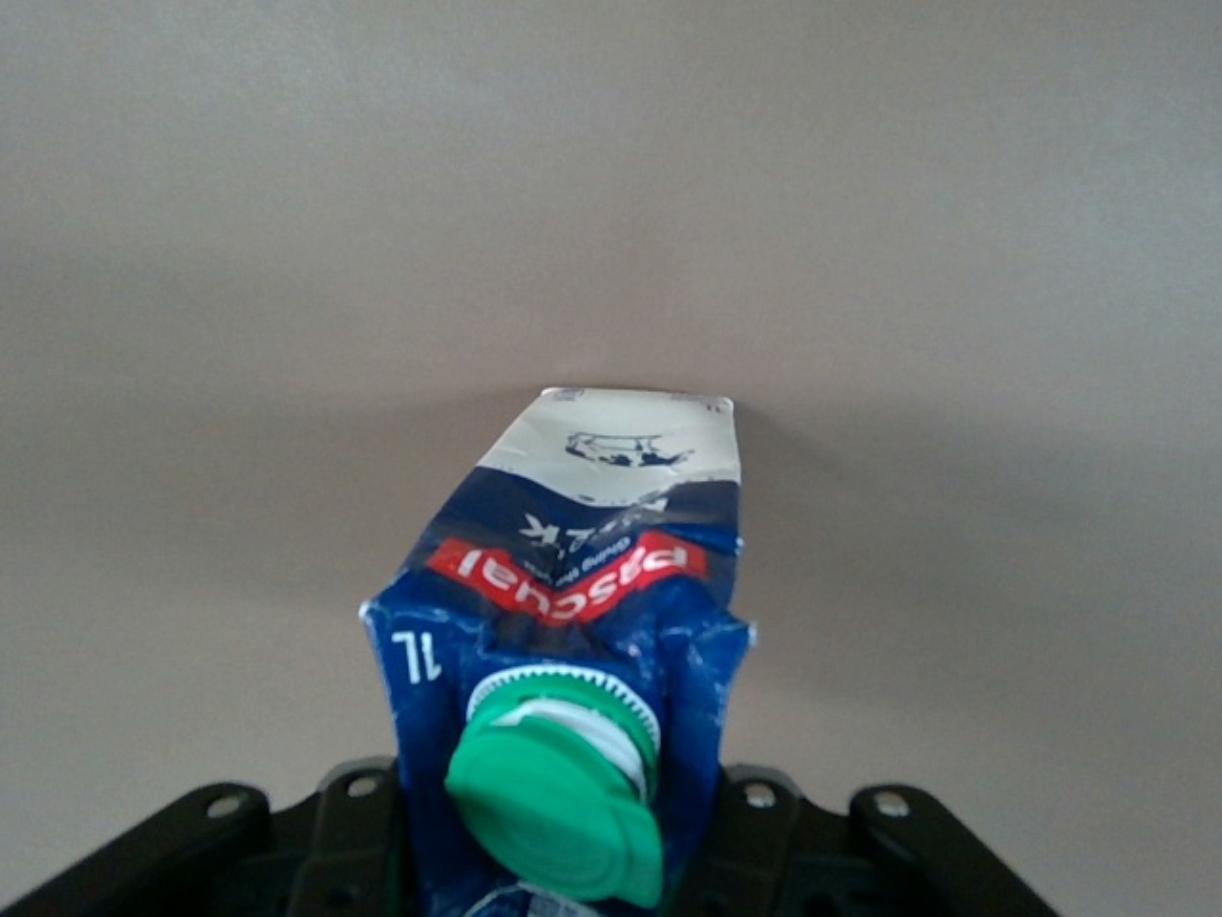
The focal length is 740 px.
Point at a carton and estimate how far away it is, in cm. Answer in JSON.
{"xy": [571, 575], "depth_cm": 15.7}
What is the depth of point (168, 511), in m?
0.325
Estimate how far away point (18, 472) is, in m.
0.322
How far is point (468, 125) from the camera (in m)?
0.274
